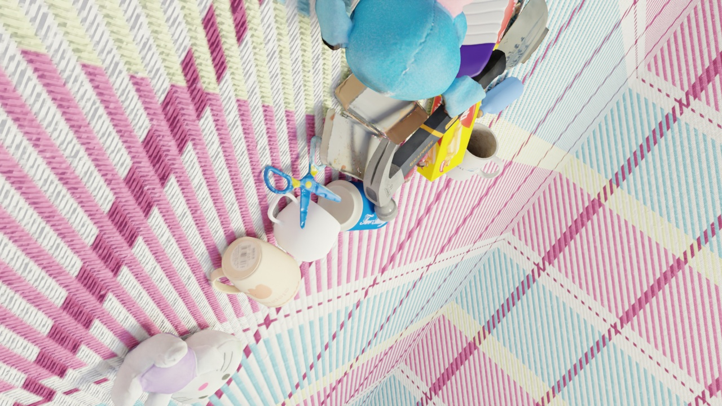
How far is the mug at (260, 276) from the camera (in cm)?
73.1
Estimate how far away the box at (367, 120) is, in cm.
72.9
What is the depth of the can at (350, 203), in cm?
84.4
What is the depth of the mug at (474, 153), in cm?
104.3
